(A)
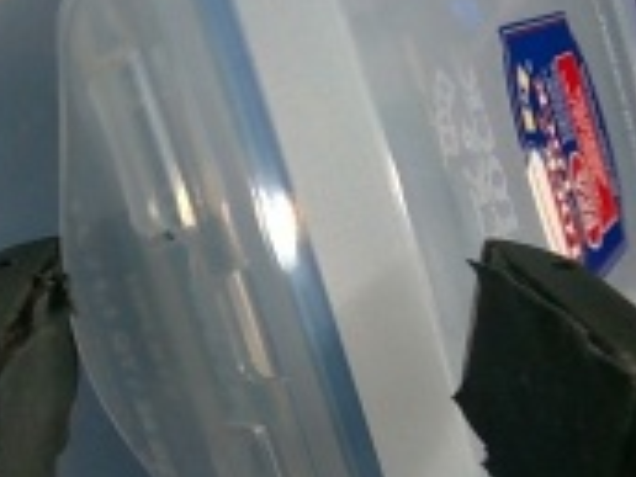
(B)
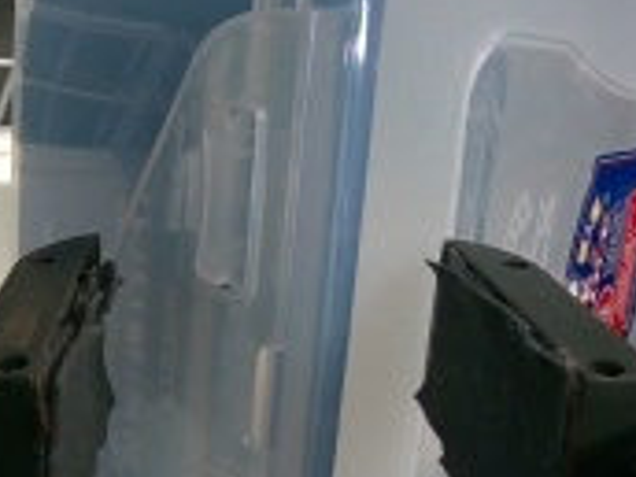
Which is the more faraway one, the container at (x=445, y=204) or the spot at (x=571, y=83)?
The spot at (x=571, y=83)
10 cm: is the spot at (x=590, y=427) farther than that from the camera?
No
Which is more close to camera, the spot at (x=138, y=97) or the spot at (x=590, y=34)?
The spot at (x=138, y=97)
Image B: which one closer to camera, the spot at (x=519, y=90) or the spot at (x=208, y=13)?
The spot at (x=208, y=13)
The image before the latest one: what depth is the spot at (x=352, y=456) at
9.8 cm
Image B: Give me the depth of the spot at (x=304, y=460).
9.8 cm
